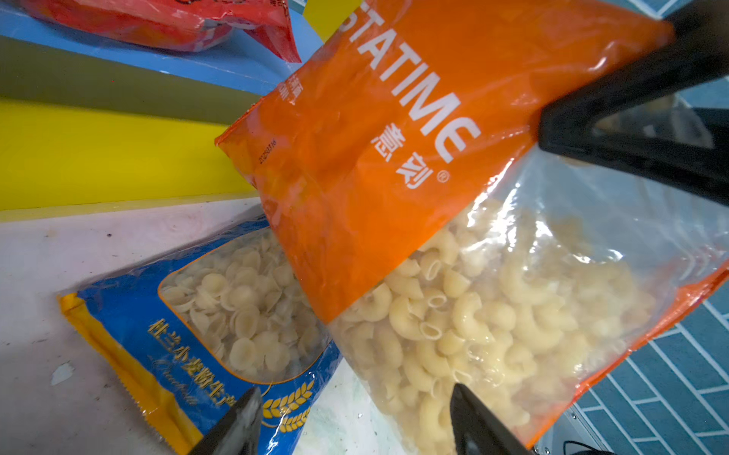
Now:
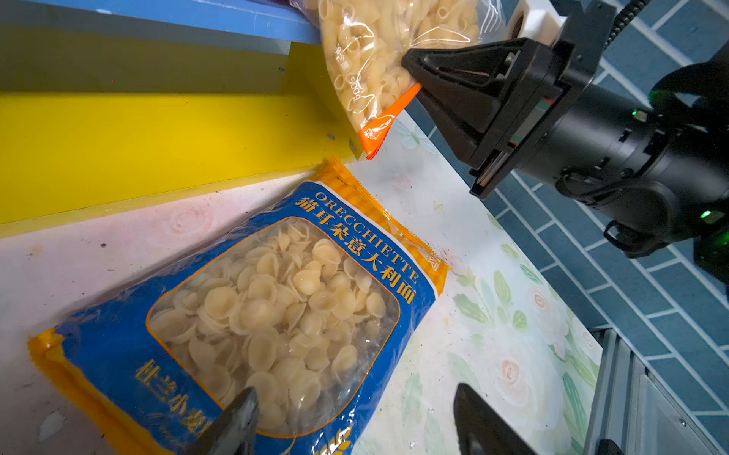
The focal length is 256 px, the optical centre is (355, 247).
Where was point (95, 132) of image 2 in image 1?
[108, 142]
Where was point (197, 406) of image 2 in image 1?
[197, 355]
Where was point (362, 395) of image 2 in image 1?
[322, 361]
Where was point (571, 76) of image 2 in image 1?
moved
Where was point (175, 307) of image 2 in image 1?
[176, 285]
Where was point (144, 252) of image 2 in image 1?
[144, 244]
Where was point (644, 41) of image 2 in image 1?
hidden
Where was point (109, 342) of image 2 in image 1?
[127, 304]
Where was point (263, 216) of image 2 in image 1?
[249, 224]
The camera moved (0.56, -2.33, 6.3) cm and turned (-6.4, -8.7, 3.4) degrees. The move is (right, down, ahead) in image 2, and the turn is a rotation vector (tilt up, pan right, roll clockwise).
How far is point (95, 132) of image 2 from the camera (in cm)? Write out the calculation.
Match in image 1: (108, 142)
Lens distortion: small
Corrected for the turn = (108, 142) rotated by (6.4, 8.7, -3.4) degrees = (159, 135)
Disparity in x = 159 − 95 = 64 px
Pixels from centre = 159 − 355 = -196 px
Depth = (focal length × move right − pixels from centre × move ahead) / disparity = (256 × 0.56 − (-196) × 6.3) / 64 = (143.36 − (-1234.8)) / 64 = 1378.16 / 64 = 21.5 cm
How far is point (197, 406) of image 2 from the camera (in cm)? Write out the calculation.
Match in image 1: (197, 355)
Lens distortion: small, but non-square pixels can throw off triangulation
Depth ≈ 13.4 cm
